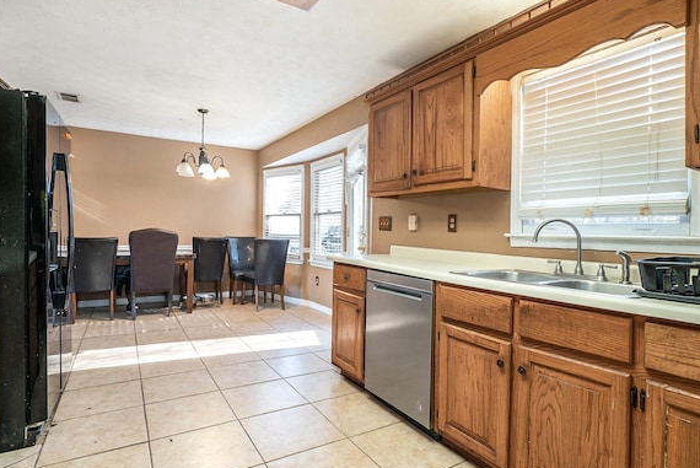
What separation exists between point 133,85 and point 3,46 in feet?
2.96

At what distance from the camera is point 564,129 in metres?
2.10

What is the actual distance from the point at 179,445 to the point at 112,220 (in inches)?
175

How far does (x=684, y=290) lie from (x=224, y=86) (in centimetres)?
358

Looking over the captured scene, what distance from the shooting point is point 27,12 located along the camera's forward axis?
242 cm

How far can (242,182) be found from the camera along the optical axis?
626 cm

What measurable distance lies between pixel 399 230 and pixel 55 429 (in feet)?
8.26

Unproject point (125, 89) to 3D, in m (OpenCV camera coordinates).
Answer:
(-2.09, -1.35, 3.70)

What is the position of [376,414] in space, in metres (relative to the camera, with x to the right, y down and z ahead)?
(0.16, 1.06, 2.22)

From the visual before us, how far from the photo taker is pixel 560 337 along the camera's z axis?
136 centimetres

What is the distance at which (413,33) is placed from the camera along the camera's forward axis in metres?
2.53

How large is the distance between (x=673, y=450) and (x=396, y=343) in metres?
1.29

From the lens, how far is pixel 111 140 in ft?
17.6

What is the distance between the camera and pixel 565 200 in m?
2.09

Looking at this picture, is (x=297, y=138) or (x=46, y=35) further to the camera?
(x=297, y=138)

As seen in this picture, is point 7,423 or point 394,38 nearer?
point 7,423

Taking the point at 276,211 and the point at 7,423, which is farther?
the point at 276,211

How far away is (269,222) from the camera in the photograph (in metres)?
6.21

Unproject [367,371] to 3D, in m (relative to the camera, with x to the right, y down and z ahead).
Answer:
(0.11, 0.87, 2.41)

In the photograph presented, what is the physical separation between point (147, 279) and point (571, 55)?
15.0 ft

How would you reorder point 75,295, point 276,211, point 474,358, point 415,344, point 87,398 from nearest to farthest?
point 474,358 → point 415,344 → point 87,398 → point 75,295 → point 276,211

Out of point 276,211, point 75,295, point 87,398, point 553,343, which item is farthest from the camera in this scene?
point 276,211

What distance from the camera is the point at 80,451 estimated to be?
1.82 meters
